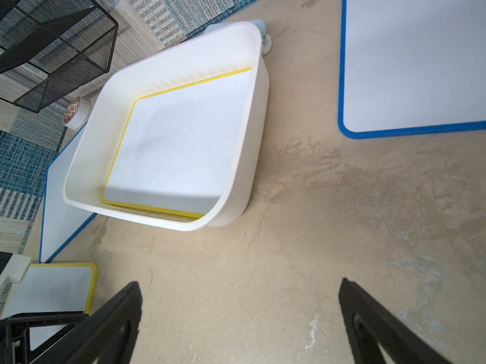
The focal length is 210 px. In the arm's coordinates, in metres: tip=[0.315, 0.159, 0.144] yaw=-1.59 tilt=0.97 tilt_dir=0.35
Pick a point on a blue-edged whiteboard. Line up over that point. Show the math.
Blue-edged whiteboard: pixel (438, 61)
Spot straight below the gripper: (305, 287)
Gap right in the image ≈ 0.155 m
Gap up in the image ≈ 0.194 m
Image right, in the arm's axes = (cos(yaw), sin(yaw)) = (cos(-1.59), sin(-1.59)) = (-0.019, -1.000)
Image up, in the arm's axes = (-sin(yaw), cos(yaw)) = (1.000, -0.019)
Move = gap right × image right + gap up × image up = 0.155 × (-0.019, -1.000) + 0.194 × (1.000, -0.019) = (0.191, -0.159) m
Goal = tip + move = (0.315, 0.159) + (0.191, -0.159) = (0.506, 0.000) m
Distance to move = √(0.191² + (-0.159)²) = 0.249 m
Already lined up (within 0.02 m)? 0.249 ≥ 0.02, so no
